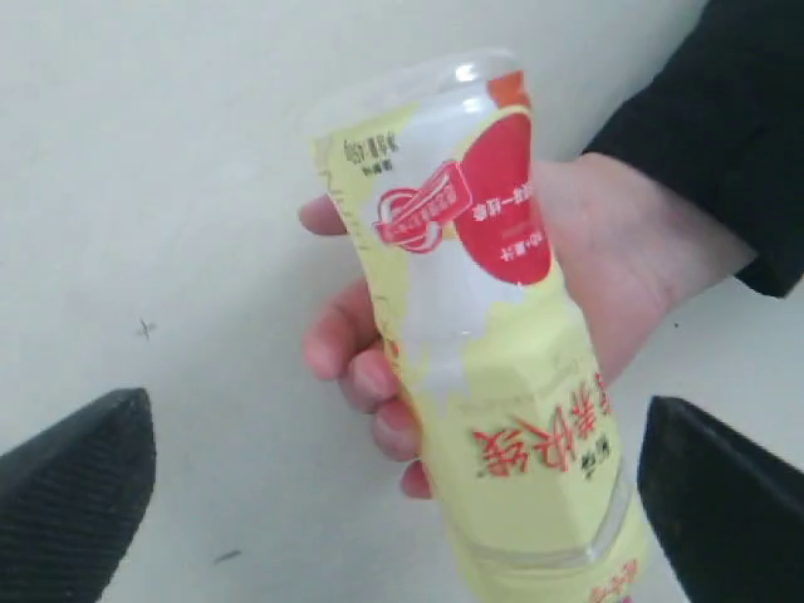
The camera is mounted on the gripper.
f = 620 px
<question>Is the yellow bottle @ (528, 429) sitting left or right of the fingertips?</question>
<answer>Right</answer>
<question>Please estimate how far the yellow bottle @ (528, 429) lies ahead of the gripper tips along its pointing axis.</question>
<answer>0.9 centimetres</answer>
